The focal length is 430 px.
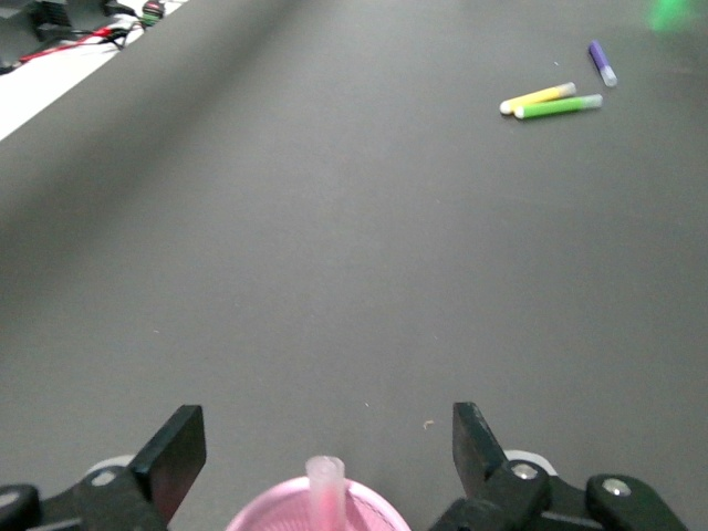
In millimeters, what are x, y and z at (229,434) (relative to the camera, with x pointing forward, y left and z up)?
(295, 88, -113)

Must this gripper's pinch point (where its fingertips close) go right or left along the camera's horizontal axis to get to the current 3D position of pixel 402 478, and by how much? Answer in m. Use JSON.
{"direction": "right", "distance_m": 0.040}

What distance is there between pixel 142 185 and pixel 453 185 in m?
0.340

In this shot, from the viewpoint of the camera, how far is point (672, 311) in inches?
14.52

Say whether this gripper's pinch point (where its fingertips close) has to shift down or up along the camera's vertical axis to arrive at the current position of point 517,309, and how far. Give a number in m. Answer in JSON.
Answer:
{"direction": "up", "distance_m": 0.029}

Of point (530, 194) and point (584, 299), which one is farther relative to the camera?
point (530, 194)

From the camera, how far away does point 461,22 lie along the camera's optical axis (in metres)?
0.772

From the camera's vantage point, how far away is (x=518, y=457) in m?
0.287

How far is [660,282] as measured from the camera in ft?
1.279

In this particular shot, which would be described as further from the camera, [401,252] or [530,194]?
[530,194]

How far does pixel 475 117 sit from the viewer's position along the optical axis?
0.565 meters

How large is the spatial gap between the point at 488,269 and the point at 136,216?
35.1 centimetres

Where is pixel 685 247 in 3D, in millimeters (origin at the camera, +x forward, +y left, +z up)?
(420, -324, 23)

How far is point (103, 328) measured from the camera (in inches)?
13.68

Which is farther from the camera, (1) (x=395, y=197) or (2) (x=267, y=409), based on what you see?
(1) (x=395, y=197)

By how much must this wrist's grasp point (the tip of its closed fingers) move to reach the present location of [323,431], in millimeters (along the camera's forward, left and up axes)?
(133, 13, -50)

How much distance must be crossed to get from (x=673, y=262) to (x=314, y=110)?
44.3cm

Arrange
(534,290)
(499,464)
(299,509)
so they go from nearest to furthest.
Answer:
(499,464)
(299,509)
(534,290)

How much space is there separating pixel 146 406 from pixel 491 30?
2.592ft

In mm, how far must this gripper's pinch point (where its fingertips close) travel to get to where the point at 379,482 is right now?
138

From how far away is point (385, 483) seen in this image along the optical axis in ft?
0.908

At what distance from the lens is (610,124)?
0.561 meters

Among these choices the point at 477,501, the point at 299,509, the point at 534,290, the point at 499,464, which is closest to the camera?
the point at 477,501

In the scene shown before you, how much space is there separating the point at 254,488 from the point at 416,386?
0.131 m

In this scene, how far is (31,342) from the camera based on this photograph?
1.110 feet

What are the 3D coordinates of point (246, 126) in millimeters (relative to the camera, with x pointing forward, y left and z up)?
(540, 141, 181)

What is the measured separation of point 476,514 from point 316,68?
2.198 ft
